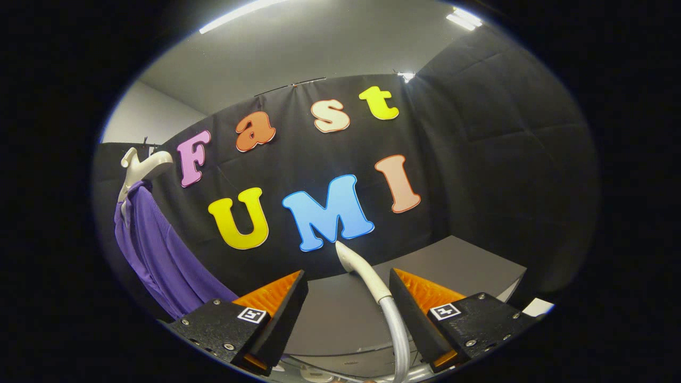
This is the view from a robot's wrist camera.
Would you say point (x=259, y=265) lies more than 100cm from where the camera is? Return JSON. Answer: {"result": false}
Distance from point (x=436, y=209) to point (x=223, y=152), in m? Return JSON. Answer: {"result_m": 1.157}
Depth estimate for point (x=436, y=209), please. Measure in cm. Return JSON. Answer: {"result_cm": 81.0}
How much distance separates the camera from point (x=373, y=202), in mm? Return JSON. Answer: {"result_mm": 788}
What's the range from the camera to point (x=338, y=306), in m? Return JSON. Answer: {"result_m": 0.321}
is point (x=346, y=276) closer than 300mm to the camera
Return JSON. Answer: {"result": false}
